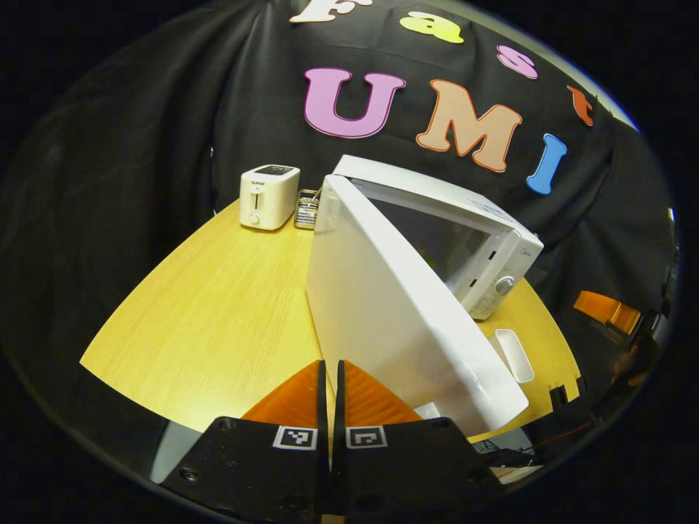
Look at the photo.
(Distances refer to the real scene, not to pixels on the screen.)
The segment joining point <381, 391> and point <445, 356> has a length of 0.039 metres.
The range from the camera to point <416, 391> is 0.117 metres.
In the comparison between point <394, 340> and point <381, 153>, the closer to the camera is point <394, 340>.
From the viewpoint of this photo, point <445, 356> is 0.103 metres away.
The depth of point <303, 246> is 0.595 metres.
